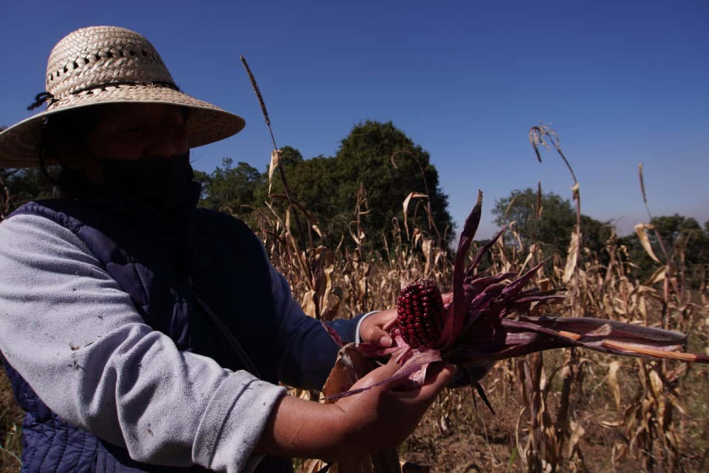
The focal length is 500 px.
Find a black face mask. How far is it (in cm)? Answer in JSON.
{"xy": [152, 181], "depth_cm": 76.3}
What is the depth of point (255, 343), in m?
0.777
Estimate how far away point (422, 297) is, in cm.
71.8
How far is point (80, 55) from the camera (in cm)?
75.2
